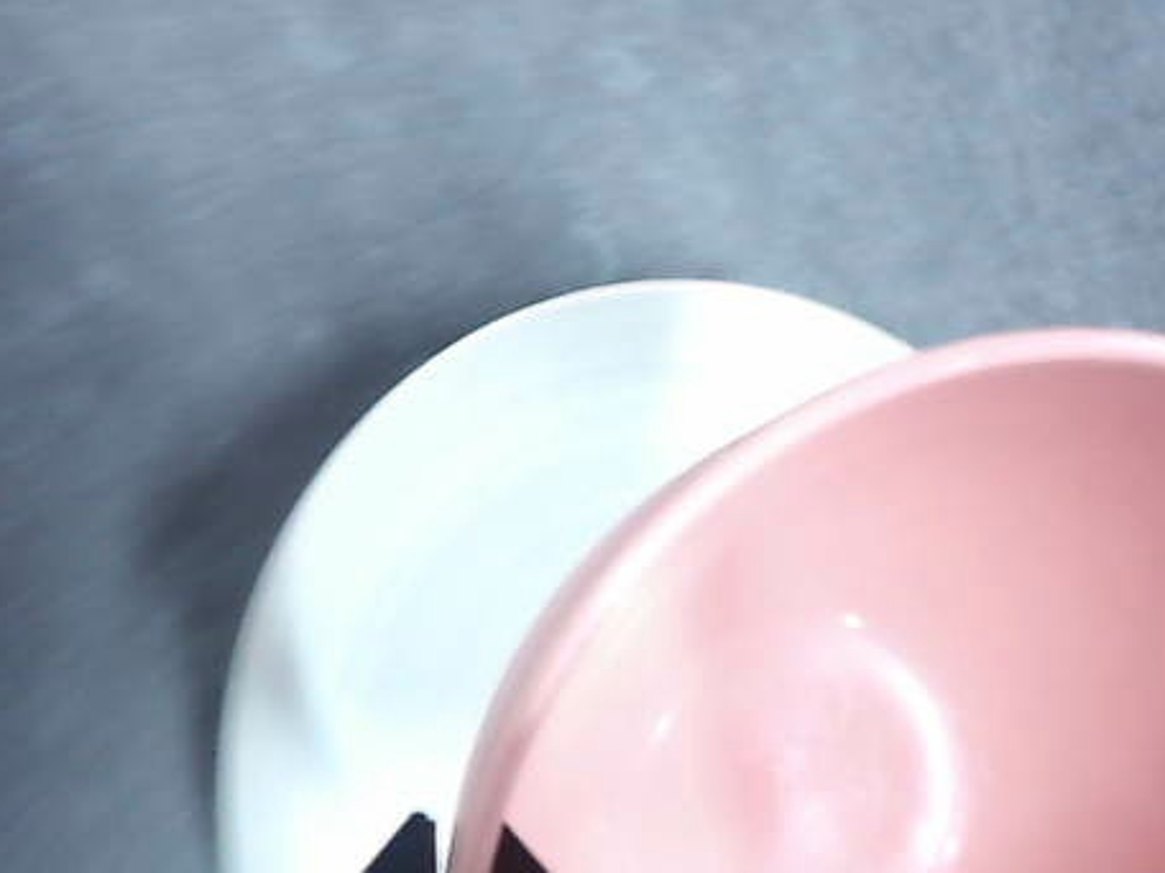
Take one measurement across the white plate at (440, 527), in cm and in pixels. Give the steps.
Real size ≈ 15.3 cm
Opposite edges: (220, 833), (728, 284)
Size in the image = √((728 − 220)² + (833 − 284)²) = 748 px
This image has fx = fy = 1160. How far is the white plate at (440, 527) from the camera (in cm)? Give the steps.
Distance from the camera = focal length × real size / size in the image = 1160 × 15.3 / 748 = 23.7 cm
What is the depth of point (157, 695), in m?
0.225
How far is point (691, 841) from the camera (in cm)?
15.4
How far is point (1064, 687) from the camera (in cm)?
14.9
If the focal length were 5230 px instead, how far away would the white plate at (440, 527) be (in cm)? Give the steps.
Distance from the camera = focal length × real size / size in the image = 5230 × 15.3 / 748 = 107.0 cm
